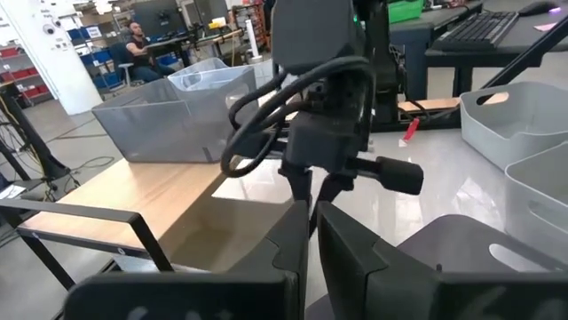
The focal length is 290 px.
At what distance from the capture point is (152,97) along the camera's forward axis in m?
0.441

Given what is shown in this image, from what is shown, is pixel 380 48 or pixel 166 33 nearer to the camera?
pixel 380 48

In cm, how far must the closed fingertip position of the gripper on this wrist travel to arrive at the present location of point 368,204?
36.6

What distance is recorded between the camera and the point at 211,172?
335 mm

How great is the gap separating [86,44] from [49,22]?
0.486m

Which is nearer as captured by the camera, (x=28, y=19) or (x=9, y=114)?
(x=9, y=114)

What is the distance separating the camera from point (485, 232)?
1.169 feet

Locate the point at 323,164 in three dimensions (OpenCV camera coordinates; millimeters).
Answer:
(28, 1, 222)

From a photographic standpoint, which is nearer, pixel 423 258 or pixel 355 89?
pixel 355 89

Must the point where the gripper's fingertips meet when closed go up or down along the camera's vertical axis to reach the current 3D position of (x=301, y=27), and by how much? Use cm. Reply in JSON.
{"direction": "up", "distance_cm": 11.3}

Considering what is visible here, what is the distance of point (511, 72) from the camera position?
513mm

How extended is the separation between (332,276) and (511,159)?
1.531 feet

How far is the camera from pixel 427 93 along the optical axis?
1.021 meters

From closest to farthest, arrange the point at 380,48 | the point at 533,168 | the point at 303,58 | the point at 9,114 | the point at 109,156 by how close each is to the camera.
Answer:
the point at 303,58 < the point at 533,168 < the point at 380,48 < the point at 9,114 < the point at 109,156

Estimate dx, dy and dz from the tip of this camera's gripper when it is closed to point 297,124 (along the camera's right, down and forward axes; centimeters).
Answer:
(-0.1, -4.9, 11.2)

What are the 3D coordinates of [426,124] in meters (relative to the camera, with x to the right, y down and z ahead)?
(0.295, -0.082, 0.603)

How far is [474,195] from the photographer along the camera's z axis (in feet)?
1.364

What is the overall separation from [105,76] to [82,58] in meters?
0.396

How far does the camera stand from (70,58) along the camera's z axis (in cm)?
441.5

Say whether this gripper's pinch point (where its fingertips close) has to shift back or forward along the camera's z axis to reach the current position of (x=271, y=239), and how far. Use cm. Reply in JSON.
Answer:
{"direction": "back", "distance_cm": 3.7}

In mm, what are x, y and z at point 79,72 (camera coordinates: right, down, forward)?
(-3292, -1437, 4518)

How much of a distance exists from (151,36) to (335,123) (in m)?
4.039

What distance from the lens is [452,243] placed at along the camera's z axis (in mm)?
354

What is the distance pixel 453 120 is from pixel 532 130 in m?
0.132

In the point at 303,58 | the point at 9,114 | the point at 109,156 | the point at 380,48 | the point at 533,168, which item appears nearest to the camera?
the point at 303,58

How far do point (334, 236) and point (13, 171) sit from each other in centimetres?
391.9

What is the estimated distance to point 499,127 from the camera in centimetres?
55.1
